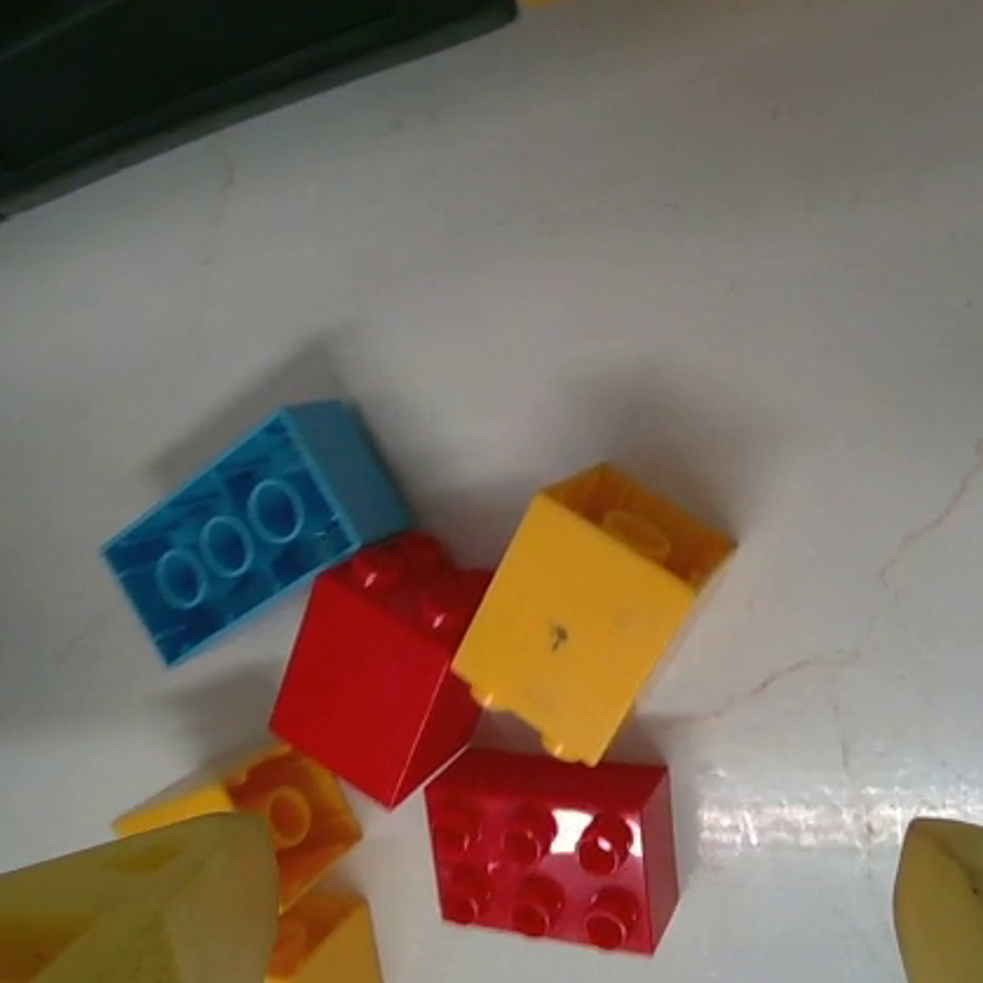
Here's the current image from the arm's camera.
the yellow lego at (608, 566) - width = 3.1 cm
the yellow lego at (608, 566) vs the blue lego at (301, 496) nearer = the yellow lego
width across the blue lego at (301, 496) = 2.9 cm
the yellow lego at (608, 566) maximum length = 4.8 cm
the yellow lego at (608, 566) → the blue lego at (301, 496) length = 7.0 cm
